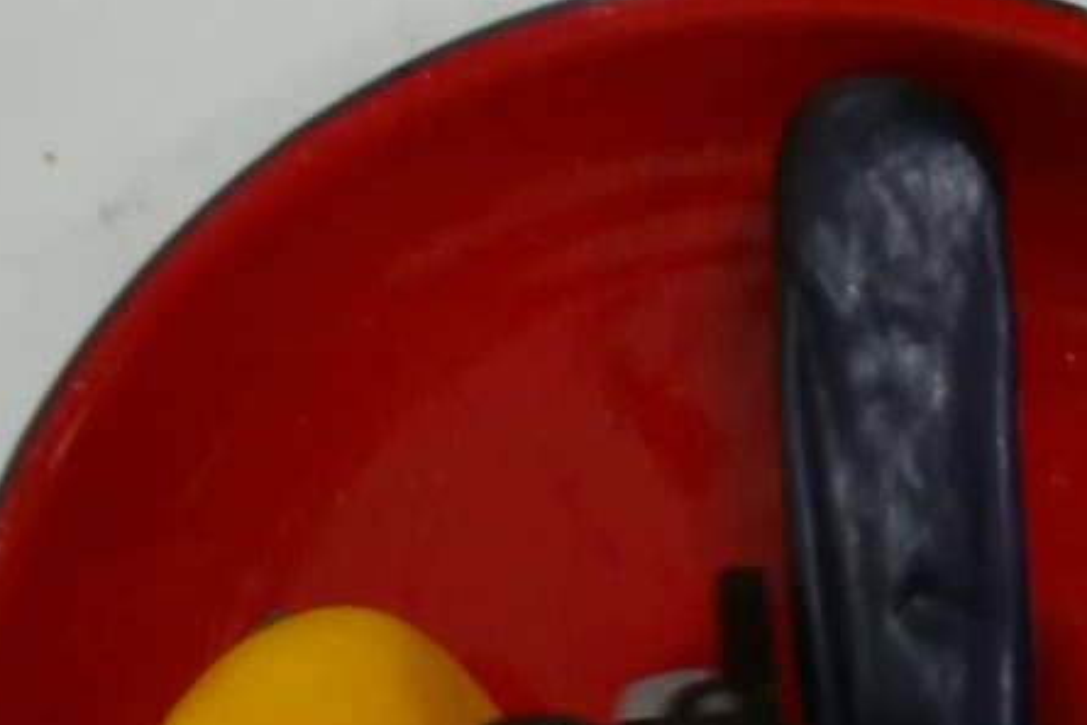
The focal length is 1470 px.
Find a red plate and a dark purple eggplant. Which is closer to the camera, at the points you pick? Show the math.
Red plate: at (440, 377), depth ≈ 24.0 cm
Dark purple eggplant: at (895, 279), depth ≈ 19.7 cm
Compare the depths: 19.7 < 24.0
Answer: dark purple eggplant
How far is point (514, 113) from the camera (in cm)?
21.6
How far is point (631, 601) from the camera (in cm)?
22.9
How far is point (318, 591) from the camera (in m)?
0.23
